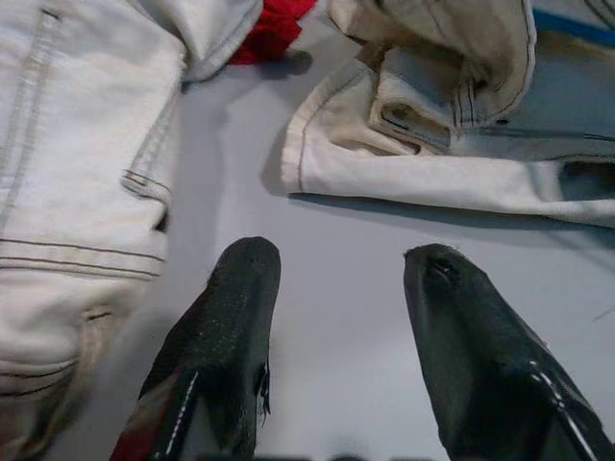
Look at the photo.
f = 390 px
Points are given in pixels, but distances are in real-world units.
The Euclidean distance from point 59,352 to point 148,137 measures 10 cm.
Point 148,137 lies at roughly 18 cm from the camera.
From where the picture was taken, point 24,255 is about 12 cm away.
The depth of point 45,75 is 17 cm.
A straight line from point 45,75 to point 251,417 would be 17 cm long.
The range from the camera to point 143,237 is 15 cm.
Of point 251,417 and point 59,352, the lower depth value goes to point 251,417.
